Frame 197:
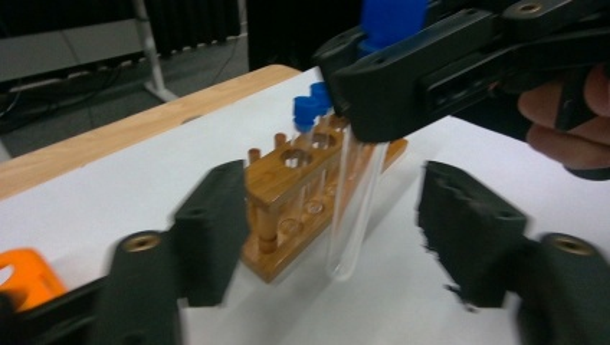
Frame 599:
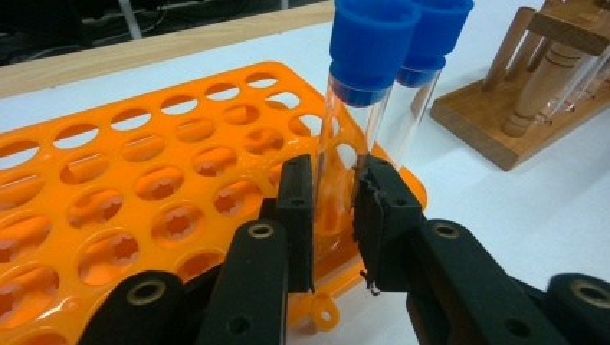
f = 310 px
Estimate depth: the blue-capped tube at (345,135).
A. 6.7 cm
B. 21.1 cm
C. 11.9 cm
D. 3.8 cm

A. 6.7 cm

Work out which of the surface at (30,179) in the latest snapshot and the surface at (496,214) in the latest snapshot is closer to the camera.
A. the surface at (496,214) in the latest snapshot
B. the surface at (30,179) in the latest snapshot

B. the surface at (30,179) in the latest snapshot

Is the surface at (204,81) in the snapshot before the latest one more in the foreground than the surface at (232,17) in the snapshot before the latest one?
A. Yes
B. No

A. Yes

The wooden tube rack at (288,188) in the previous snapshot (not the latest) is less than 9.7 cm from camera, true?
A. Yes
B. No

B. No

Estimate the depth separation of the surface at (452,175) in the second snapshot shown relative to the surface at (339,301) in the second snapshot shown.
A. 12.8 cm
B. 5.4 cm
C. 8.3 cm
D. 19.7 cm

B. 5.4 cm

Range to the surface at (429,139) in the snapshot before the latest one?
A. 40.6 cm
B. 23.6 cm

A. 40.6 cm

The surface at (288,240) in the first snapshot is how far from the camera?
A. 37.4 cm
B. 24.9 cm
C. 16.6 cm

B. 24.9 cm

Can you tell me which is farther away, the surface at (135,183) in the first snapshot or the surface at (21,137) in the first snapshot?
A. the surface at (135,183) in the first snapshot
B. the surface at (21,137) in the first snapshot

B. the surface at (21,137) in the first snapshot

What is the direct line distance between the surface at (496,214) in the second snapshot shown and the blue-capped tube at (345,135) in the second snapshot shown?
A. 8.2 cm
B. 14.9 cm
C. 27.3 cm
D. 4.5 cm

B. 14.9 cm

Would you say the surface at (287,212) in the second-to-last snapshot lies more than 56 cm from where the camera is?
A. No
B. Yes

A. No

